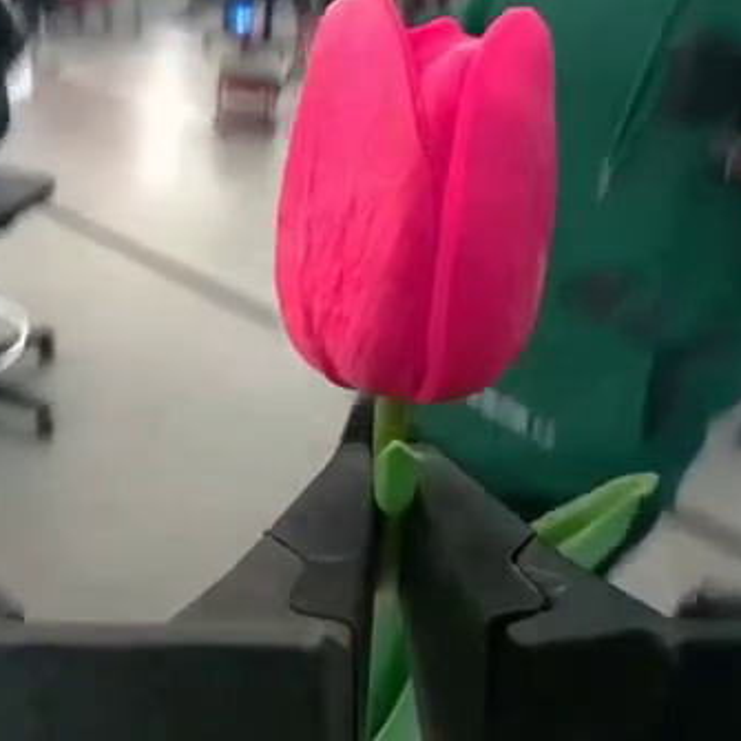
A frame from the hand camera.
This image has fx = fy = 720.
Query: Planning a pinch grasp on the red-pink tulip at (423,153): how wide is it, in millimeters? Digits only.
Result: 33
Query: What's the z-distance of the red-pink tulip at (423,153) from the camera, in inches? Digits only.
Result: 3.1
